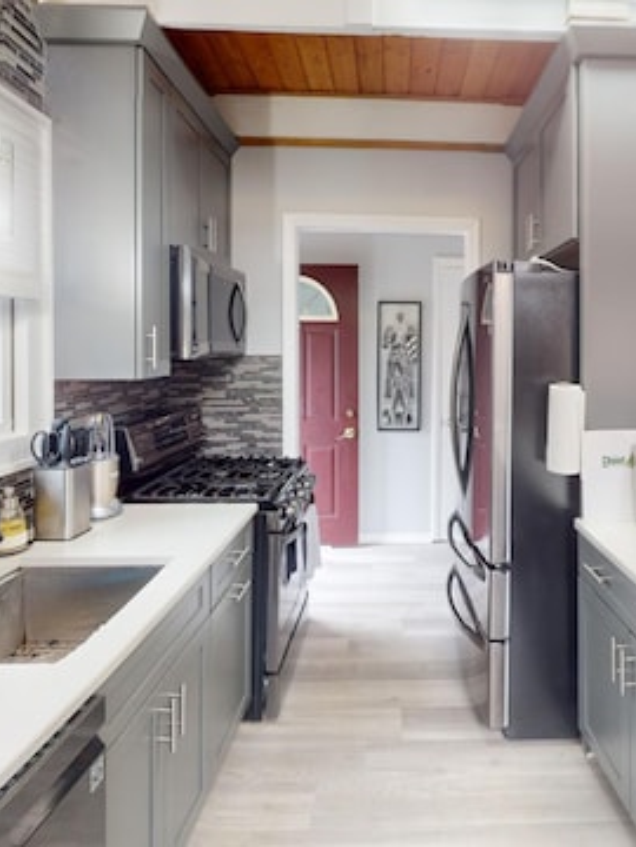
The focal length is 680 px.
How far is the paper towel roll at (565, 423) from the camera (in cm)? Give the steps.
Edge pixels: (567, 382), (563, 476)
True span ≈ 31.3 cm
Span in the image = √((567 − 563)² + (476 − 382)²) = 94 px
Depth = focal length × true span ÷ span in the image = 680 × 31.3 ÷ 94 = 226.4 cm
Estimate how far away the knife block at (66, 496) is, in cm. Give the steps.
Edge pixels: (65, 463), (64, 541)
True span ≈ 22.7 cm
Span in the image = √((65 − 64)² + (541 − 463)²) = 78 px
Depth = focal length × true span ÷ span in the image = 680 × 22.7 ÷ 78 = 197.9 cm
